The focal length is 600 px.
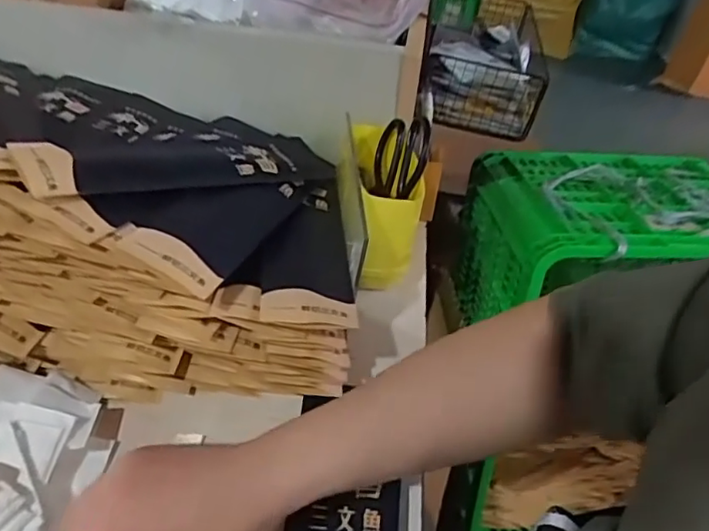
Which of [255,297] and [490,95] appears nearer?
[255,297]

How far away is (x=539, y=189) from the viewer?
81.3 cm

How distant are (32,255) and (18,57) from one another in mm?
303

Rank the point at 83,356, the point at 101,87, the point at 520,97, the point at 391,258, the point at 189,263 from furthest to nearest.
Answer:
the point at 520,97 → the point at 101,87 → the point at 391,258 → the point at 83,356 → the point at 189,263

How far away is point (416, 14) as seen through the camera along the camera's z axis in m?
0.63

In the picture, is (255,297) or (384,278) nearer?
(255,297)

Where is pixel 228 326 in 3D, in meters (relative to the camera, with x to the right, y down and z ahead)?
(-0.096, 0.047, 0.458)

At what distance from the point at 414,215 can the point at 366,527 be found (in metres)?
0.26

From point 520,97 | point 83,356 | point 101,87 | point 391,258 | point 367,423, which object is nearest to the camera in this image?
point 367,423

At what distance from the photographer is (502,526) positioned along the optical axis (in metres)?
0.98

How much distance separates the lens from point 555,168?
92.1 centimetres

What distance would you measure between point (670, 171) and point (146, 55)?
75.8 centimetres

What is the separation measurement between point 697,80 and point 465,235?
1.67m

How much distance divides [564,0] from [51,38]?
7.889ft

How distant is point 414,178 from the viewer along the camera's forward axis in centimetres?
57.2

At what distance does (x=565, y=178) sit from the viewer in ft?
2.78

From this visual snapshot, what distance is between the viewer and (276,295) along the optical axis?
454 mm

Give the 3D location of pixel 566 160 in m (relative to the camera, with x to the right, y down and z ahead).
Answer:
(0.333, -0.165, 0.939)

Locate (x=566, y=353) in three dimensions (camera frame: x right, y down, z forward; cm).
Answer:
(12.5, 5.2, 35.4)

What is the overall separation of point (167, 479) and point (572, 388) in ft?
0.77

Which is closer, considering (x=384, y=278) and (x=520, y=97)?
(x=384, y=278)

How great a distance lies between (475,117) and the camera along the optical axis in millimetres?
721

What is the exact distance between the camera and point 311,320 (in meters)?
0.45
